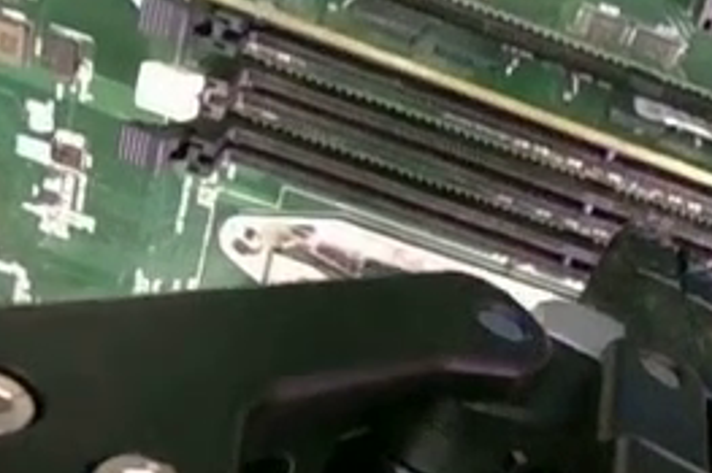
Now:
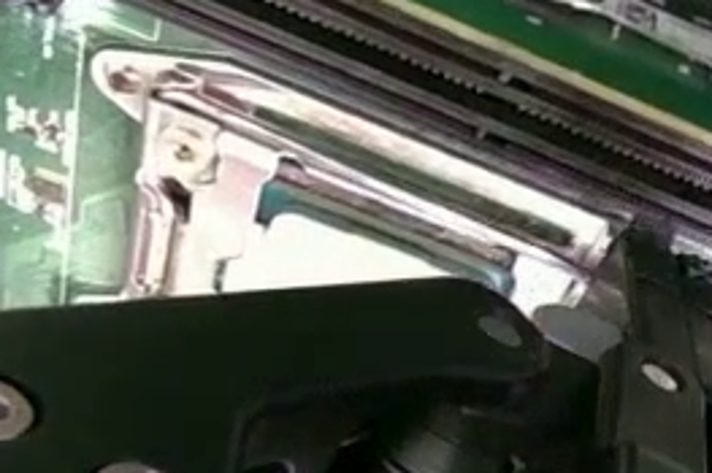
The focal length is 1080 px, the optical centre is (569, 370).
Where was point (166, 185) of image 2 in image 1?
hidden
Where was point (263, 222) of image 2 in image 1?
hidden
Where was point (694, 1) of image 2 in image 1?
out of view
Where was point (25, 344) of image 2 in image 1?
on the gripper
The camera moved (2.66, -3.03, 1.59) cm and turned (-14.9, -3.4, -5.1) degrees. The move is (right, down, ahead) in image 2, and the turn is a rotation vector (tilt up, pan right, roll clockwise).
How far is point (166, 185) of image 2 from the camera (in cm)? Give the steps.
In image 1: hidden, so can't triangulate
Depth by eye ≈ 17.2 cm
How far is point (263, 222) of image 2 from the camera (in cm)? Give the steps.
In image 1: hidden, so can't triangulate
Depth by eye ≈ 17.4 cm
